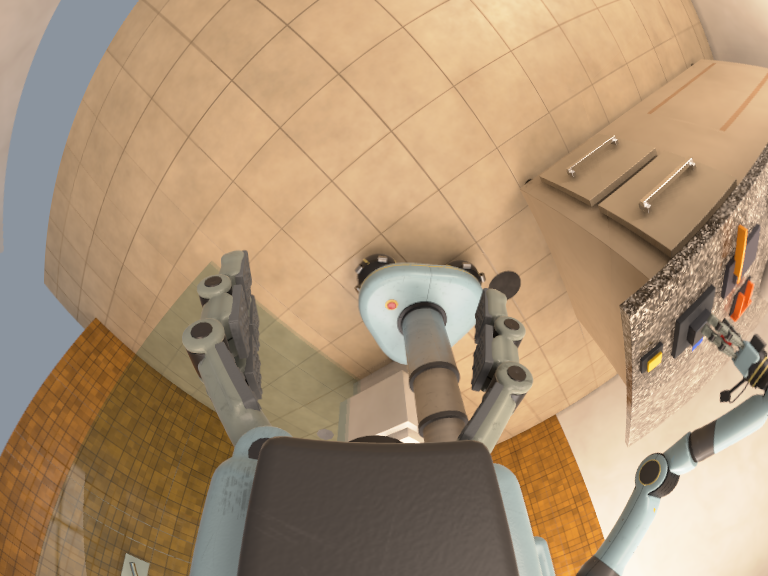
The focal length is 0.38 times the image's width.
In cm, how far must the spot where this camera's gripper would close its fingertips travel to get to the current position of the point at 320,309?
129.0

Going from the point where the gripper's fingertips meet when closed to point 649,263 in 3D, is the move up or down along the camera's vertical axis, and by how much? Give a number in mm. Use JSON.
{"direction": "up", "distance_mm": 59}

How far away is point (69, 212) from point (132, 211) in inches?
26.02

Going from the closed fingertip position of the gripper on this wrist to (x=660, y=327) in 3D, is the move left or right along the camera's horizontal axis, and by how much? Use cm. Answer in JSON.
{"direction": "right", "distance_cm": 58.0}

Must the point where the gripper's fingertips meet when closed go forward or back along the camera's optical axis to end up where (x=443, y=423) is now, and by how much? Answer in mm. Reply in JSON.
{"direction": "forward", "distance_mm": 532}

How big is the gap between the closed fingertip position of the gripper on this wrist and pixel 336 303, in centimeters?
125.5

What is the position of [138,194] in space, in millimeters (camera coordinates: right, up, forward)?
(-1197, 456, 1001)

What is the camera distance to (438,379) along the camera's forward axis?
0.79m

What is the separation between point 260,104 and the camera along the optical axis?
87.6cm

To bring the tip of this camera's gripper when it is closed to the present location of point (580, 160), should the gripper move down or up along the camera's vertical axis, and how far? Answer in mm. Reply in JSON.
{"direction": "up", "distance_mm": 433}

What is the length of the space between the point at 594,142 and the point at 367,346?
145.8cm

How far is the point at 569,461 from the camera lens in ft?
5.72

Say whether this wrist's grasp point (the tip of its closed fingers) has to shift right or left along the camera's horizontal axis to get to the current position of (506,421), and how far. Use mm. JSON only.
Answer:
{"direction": "right", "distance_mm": 50}

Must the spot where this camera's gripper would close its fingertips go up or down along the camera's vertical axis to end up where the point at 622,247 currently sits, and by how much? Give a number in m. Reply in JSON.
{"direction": "up", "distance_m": 0.104}

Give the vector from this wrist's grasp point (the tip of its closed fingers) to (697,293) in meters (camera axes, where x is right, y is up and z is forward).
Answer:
(0.687, -0.008, 0.214)

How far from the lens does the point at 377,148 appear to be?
1004 millimetres

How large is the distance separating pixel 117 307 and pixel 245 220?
1276mm

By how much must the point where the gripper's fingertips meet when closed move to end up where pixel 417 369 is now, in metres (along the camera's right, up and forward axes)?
(0.109, -0.241, 0.696)

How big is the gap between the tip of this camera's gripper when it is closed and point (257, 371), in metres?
0.07

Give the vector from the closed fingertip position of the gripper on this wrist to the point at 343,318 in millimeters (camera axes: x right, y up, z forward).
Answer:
(-194, -148, 1284)
